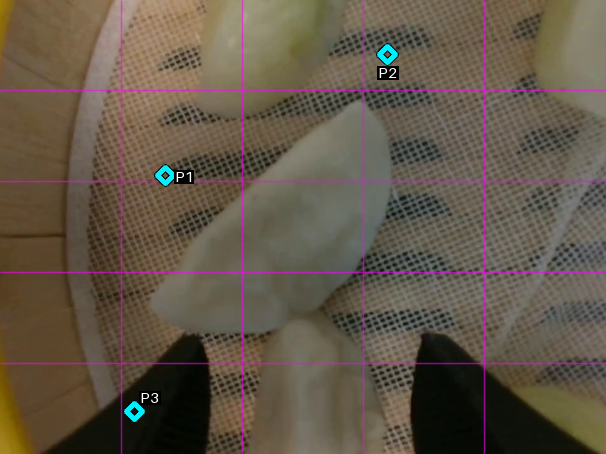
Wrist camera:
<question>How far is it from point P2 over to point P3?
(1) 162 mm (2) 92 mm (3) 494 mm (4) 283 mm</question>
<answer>2</answer>
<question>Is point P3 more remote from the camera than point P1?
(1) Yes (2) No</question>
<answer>2</answer>
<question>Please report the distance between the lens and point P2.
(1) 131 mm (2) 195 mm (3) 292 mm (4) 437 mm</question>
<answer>1</answer>
